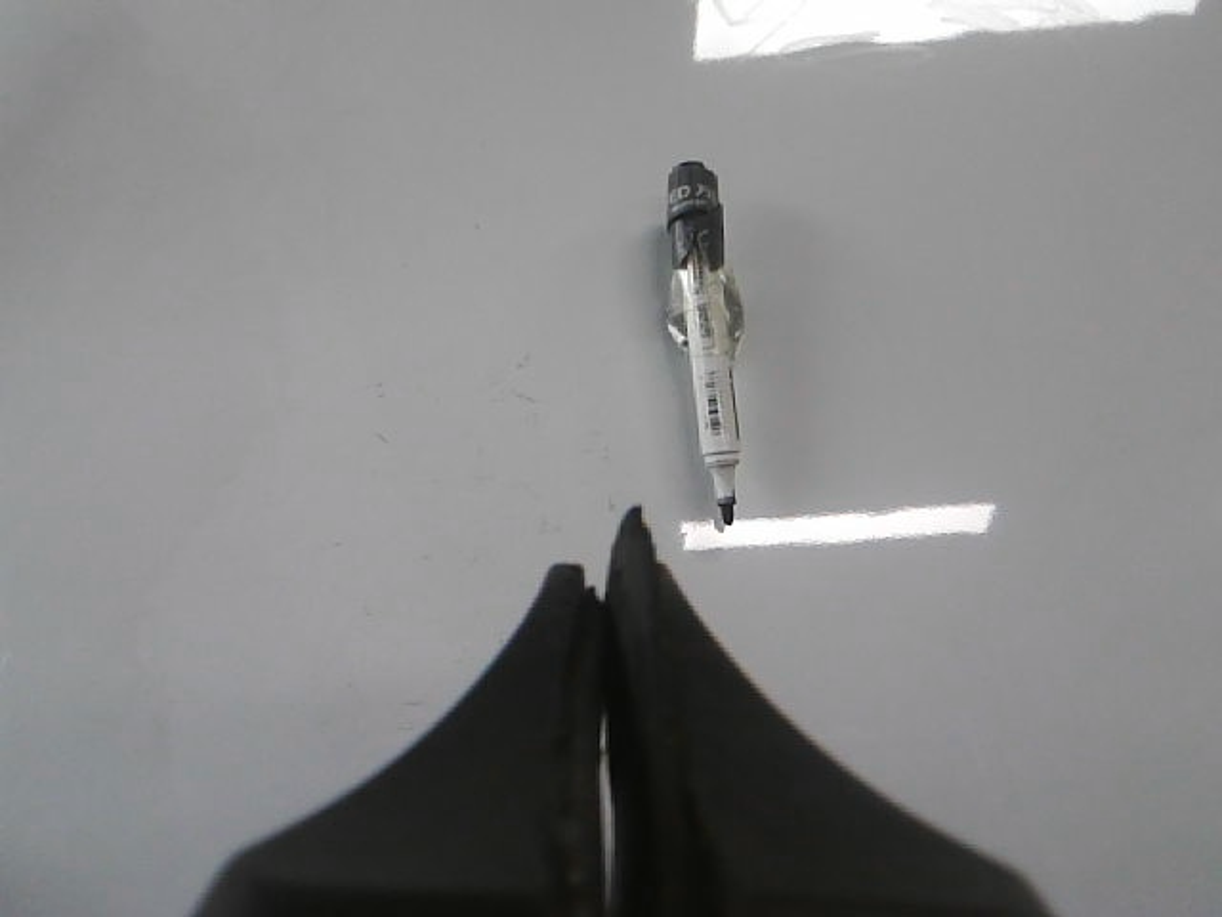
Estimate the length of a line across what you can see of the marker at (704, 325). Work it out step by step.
Real size ≈ 10.6 cm
Endpoints: (704, 165), (704, 459)
Size in the image = 459 − 165 = 294 px
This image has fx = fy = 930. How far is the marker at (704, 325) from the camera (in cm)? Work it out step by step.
Distance = focal length × real size / size in the image = 930 × 10.6 / 294 = 33.5 cm
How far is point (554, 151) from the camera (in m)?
0.387
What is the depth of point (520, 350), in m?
0.371
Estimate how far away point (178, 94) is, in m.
0.394
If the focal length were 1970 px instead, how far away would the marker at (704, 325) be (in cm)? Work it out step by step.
Distance = focal length × real size / size in the image = 1970 × 10.6 / 294 = 71.0 cm
